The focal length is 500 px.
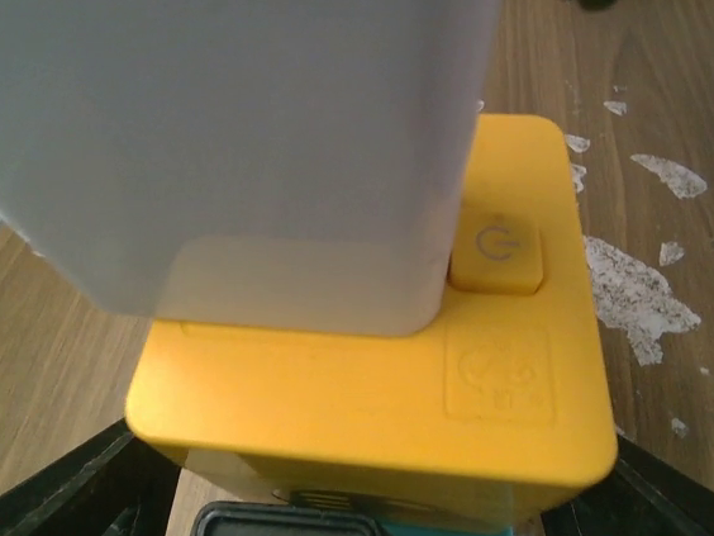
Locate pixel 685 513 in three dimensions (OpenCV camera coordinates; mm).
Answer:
(41, 31, 63)

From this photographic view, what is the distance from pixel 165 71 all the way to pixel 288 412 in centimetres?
4.1

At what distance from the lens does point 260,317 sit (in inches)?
2.54

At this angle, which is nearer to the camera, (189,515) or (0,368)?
(189,515)

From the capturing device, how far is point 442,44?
0.04 meters

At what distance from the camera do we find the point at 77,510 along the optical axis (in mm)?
73

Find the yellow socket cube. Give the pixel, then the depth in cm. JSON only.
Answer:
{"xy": [375, 389], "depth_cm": 6.2}

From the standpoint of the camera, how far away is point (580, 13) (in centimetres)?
24.0

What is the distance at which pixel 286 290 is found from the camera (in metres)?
0.06

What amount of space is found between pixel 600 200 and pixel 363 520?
148mm

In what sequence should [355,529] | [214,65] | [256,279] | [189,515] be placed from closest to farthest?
[214,65] → [256,279] → [355,529] → [189,515]

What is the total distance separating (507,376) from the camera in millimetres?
61

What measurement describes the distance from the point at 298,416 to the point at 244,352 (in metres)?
0.01

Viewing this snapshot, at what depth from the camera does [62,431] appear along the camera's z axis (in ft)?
0.52

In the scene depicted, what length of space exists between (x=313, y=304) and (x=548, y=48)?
22.0 cm

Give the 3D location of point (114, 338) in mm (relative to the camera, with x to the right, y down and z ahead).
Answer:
(-86, 25, 174)

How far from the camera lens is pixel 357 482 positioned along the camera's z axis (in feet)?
0.22

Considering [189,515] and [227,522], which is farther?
[189,515]
